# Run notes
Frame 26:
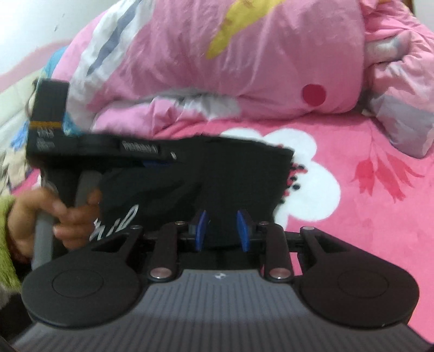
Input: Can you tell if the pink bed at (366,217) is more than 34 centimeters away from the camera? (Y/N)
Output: N
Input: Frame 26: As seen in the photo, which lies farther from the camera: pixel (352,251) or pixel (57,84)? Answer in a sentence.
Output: Comparing pixel (57,84) and pixel (352,251), the more distant object is pixel (57,84).
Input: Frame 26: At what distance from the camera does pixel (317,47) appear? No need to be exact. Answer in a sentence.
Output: Pixel (317,47) lies at roughly 25 centimeters from the camera.
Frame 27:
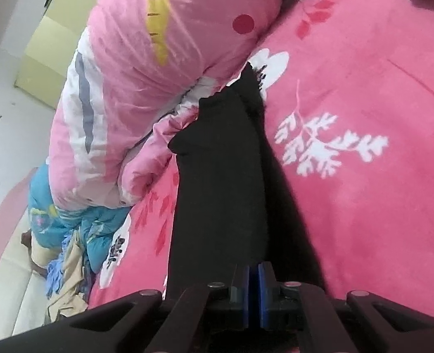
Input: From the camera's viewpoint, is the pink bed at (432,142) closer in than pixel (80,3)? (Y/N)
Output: Y
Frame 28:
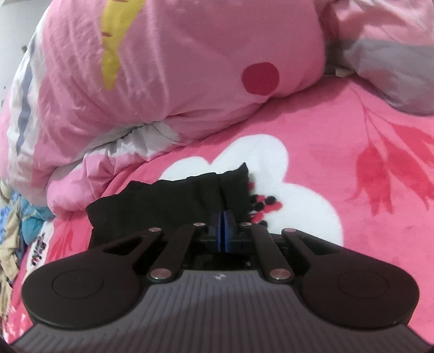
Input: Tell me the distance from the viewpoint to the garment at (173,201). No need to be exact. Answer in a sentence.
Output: The distance from the camera to the garment at (173,201) is 19 centimeters.
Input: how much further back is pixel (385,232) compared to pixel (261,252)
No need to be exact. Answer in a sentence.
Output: The depth offset of pixel (385,232) relative to pixel (261,252) is 4 centimeters.
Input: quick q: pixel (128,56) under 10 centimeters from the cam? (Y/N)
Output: N
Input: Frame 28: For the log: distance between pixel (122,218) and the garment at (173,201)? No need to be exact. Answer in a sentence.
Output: The actual distance between pixel (122,218) and the garment at (173,201) is close to 6 centimeters.
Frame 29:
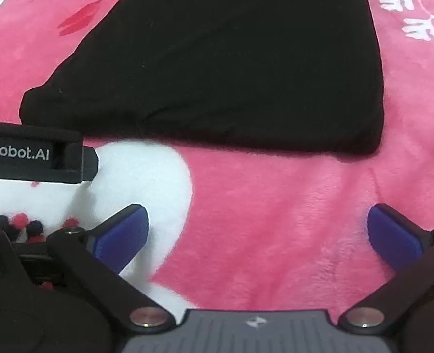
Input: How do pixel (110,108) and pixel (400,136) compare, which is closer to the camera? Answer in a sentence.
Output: Of the two, pixel (110,108) and pixel (400,136), the one nearest the camera is pixel (400,136).
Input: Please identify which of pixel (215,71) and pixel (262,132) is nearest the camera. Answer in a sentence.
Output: Between pixel (215,71) and pixel (262,132), the one closer to the camera is pixel (262,132).
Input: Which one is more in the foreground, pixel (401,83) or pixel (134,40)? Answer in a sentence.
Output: Of pixel (401,83) and pixel (134,40), the shallower in depth is pixel (401,83).
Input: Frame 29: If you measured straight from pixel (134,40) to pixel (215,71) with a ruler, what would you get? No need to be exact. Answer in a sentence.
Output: Going straight from pixel (134,40) to pixel (215,71) covers 9 centimeters.
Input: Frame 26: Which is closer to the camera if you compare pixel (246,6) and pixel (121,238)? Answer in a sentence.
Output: Between pixel (121,238) and pixel (246,6), the nearer to the camera turns out to be pixel (121,238).
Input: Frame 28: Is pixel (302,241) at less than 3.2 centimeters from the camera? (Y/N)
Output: N
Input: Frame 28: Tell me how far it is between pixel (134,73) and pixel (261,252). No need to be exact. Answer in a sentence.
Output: Pixel (134,73) and pixel (261,252) are 23 centimeters apart.
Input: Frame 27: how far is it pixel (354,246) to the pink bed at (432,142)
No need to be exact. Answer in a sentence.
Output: From pixel (354,246) to the pink bed at (432,142) it is 9 centimeters.
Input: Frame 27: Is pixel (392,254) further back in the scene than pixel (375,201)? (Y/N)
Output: N
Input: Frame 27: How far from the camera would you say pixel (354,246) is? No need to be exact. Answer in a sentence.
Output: Along the camera's viewing axis, pixel (354,246) is 19 centimeters out.
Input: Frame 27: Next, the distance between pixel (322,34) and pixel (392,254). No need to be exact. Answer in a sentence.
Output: Pixel (322,34) and pixel (392,254) sit about 37 centimeters from each other.
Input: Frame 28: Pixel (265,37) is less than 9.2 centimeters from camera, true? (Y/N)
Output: N
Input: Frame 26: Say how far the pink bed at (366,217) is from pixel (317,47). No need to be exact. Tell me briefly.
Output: Straight-line distance, the pink bed at (366,217) to pixel (317,47): 26 centimeters.
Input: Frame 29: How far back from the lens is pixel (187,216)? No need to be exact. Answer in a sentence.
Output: Pixel (187,216) has a depth from the camera of 16 centimeters.
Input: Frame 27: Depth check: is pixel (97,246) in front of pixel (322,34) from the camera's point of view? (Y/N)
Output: N
